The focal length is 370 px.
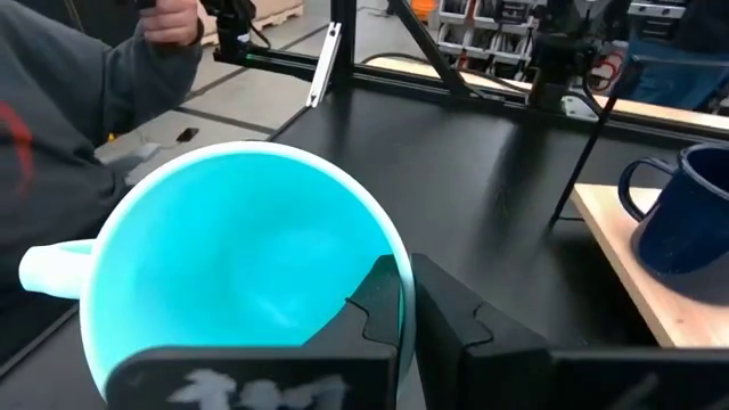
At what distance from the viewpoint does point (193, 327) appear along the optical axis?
0.425 ft

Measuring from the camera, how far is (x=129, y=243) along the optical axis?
0.11 meters

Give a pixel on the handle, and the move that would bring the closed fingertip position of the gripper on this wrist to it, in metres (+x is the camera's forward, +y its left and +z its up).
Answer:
(47,268), offset (0.005, 0.110, -0.001)

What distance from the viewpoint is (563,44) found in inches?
20.50

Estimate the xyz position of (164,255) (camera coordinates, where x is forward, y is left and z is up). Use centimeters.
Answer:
(12.0, 6.6, -1.6)

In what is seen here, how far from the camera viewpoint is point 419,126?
0.57m

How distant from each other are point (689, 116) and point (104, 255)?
844mm

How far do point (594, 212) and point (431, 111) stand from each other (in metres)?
0.33

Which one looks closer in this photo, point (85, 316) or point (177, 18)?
point (85, 316)

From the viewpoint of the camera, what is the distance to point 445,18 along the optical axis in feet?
6.55

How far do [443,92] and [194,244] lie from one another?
58.7 cm

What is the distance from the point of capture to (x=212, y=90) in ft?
8.36

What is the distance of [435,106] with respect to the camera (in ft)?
2.07

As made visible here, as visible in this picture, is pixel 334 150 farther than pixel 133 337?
Yes

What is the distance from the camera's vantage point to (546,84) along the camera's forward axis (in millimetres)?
578

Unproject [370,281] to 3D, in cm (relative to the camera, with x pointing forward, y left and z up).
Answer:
(8.5, -0.1, -1.7)

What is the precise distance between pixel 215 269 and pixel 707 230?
31.8 centimetres

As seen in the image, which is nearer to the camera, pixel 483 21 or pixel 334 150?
pixel 334 150
